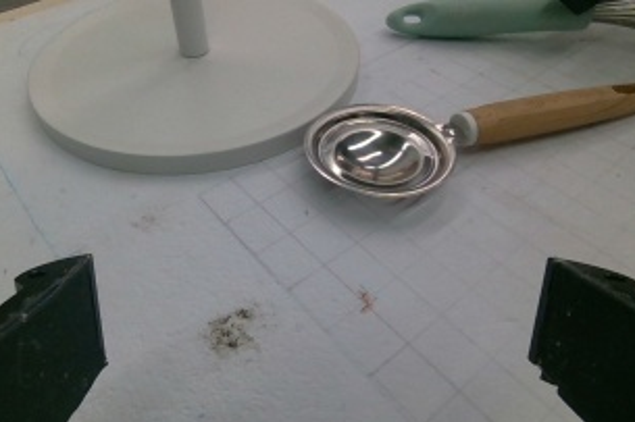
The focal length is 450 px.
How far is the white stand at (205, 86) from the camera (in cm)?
27.2
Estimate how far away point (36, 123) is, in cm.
26.7
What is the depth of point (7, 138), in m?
0.26
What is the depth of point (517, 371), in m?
0.16
